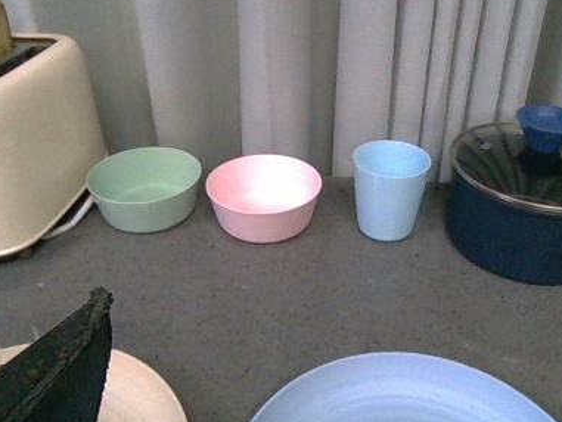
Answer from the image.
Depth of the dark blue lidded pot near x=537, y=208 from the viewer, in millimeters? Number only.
479
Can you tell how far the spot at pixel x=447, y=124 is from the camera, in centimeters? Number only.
62.8
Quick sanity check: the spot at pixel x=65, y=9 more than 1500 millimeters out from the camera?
no
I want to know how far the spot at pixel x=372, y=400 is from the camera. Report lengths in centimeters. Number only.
41.2
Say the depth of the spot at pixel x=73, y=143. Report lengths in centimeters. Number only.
61.2
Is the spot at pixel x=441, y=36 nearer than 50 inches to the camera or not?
yes
